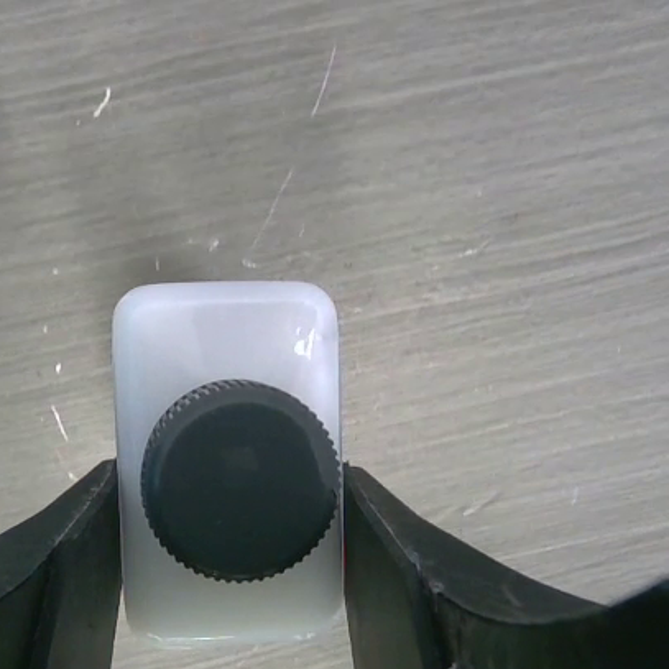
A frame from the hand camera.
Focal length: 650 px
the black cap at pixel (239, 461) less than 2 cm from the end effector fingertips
No.
